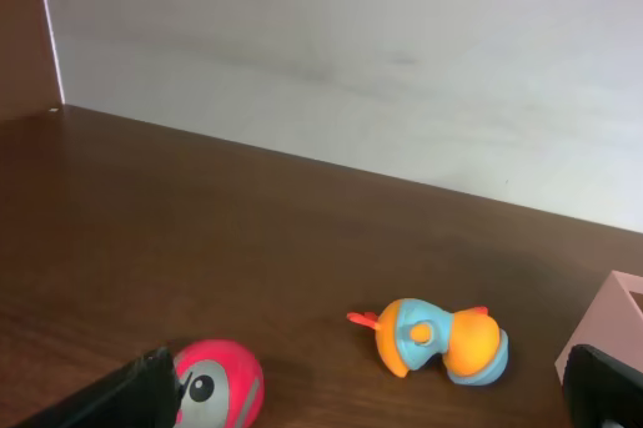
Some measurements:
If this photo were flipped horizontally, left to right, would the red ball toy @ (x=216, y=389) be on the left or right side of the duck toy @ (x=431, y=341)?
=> Right.
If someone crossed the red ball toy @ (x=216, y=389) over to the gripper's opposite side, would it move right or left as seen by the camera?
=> Right.
